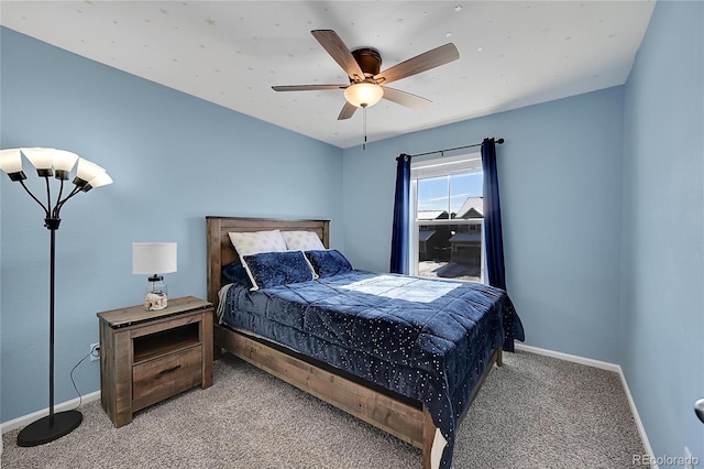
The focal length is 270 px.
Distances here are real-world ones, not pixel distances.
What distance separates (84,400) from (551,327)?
13.6 ft

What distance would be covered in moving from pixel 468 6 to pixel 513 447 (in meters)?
2.60

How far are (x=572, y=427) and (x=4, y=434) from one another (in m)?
3.61

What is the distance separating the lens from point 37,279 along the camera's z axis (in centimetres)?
188

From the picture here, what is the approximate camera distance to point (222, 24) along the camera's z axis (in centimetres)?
175

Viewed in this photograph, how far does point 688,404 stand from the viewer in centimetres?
106

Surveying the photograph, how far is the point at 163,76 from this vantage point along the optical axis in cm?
236

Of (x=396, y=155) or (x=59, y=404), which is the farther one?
(x=396, y=155)

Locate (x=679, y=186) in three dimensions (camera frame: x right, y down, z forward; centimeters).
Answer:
(145, -21, 122)

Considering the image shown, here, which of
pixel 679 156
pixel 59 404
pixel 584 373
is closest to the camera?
pixel 679 156

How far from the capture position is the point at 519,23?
173 centimetres

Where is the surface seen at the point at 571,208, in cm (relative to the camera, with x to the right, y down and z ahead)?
(217, -26, 271)

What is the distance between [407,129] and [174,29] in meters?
2.62

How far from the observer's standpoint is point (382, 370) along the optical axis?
1.60m

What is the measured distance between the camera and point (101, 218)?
2141mm

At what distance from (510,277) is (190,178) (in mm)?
3510

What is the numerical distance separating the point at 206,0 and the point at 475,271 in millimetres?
3541

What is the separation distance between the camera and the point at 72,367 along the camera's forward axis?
2.02 m

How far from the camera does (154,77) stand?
2.38 meters

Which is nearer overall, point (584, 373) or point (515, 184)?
point (584, 373)

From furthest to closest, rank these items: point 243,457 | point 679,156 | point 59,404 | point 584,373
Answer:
point 584,373
point 59,404
point 243,457
point 679,156

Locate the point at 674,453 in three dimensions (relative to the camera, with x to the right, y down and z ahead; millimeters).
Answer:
(1394, 943, 1186)

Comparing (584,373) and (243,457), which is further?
(584,373)
